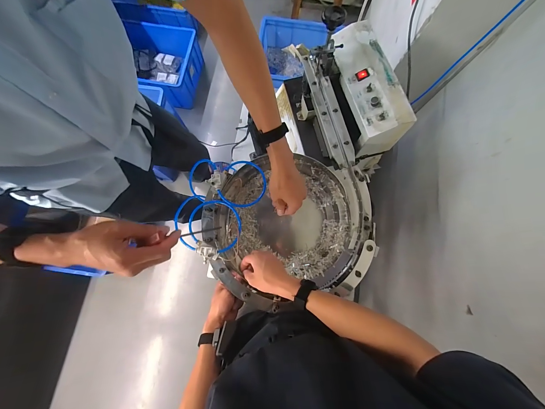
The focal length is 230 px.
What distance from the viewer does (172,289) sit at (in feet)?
4.373

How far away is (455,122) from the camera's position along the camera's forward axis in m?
0.743

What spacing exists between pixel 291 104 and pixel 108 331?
1463mm

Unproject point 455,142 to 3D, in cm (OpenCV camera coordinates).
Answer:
(57.5, -19.6, 73.3)

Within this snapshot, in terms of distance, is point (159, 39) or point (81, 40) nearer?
point (81, 40)

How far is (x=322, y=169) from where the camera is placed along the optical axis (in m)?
0.618

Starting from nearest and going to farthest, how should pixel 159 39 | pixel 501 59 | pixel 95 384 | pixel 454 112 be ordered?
1. pixel 501 59
2. pixel 454 112
3. pixel 95 384
4. pixel 159 39

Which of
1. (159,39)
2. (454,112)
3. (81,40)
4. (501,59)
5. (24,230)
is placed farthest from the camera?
(159,39)

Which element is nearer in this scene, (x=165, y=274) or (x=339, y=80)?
(x=339, y=80)

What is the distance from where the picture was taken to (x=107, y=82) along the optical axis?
34.8 cm

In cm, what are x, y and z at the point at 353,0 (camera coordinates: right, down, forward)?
(52.0, -130.2, 149.0)

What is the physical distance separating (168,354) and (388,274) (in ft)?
4.056

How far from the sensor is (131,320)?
1273 millimetres

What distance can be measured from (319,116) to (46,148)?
57.1 cm

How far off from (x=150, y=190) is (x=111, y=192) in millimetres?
133

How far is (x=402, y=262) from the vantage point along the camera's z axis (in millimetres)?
924

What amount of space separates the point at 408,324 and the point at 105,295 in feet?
4.762

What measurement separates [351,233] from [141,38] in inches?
65.36

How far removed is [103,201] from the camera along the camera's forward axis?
0.548m

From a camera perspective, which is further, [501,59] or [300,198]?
[501,59]

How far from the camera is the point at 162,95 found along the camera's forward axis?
3.794 feet

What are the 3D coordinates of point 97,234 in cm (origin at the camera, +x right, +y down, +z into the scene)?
(-23.8, 4.1, 31.7)

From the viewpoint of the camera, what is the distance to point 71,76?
298mm
